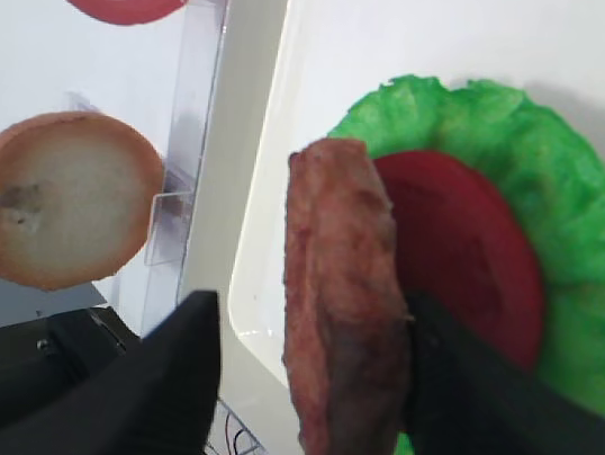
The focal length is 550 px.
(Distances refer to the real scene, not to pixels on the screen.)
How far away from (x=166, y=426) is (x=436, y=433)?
3.3 centimetres

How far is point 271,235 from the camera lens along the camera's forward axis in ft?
0.847

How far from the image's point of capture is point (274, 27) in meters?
0.231

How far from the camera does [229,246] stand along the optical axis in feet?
0.905

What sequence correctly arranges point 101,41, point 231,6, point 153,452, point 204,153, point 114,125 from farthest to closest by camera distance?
point 101,41 → point 114,125 → point 204,153 → point 231,6 → point 153,452

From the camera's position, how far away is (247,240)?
0.893 feet

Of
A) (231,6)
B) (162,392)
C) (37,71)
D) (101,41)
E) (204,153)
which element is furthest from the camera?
(37,71)

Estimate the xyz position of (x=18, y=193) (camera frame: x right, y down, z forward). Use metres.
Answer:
(-0.132, -0.016, 0.258)

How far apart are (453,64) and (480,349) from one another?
0.110 m

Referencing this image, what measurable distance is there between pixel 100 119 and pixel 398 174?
17.7 cm

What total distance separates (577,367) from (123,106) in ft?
1.006

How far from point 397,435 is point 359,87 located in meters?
0.160

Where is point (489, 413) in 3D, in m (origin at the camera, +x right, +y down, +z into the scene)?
(0.025, 0.025, 0.073)

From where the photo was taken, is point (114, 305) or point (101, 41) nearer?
point (101, 41)

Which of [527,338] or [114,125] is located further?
[114,125]

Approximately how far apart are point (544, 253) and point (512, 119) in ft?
0.113

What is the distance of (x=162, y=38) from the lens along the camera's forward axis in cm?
31.0

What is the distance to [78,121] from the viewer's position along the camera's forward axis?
26.5 centimetres

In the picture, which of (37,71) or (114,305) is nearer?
(114,305)

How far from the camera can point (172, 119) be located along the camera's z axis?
31.0 cm

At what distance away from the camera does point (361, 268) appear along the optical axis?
4.04 inches

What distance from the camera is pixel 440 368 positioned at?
0.096 m

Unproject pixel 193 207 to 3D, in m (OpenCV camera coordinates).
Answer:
(-0.051, -0.009, 0.258)
